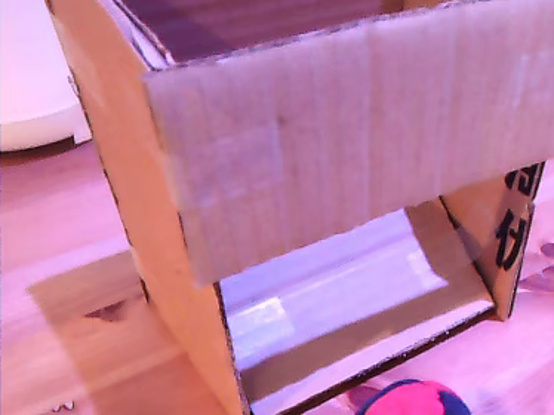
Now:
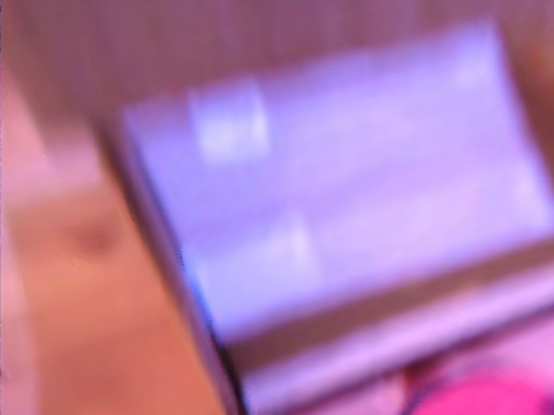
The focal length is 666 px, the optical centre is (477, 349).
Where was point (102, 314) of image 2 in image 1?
[131, 364]
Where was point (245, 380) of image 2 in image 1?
[243, 400]
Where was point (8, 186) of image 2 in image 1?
[29, 272]
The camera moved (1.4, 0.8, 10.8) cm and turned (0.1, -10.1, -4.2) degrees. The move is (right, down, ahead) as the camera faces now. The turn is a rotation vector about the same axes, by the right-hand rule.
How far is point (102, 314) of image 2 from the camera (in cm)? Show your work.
Same point in image 1: (131, 364)
Lens distortion: small
Without the rotation = (131, 364) rotated by (-0.1, 10.1, 4.2) degrees = (269, 345)
Shift in x = 269 - 102 = 167 px
Pixels from centre = 269 - 477 = -208 px
Depth = (focal length * move right - pixels from centre * move ahead) / shift = (666 * 1.4 - (-208) * 10.8) / 167 = (932.4 - (-2246.4)) / 167 = 3178.8 / 167 = 19.0 cm
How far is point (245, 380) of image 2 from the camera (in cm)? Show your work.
Same point in image 1: (243, 400)
Lens distortion: small
Without the rotation = (243, 400) rotated by (-0.1, 10.1, 4.2) degrees = (365, 387)
Shift in x = 365 - 245 = 120 px
Pixels from centre = 365 - 477 = -112 px
Depth = (focal length * move right - pixels from centre * move ahead) / shift = (666 * 1.4 - (-112) * 10.8) / 120 = (932.4 - (-1209.6)) / 120 = 2142 / 120 = 17.9 cm
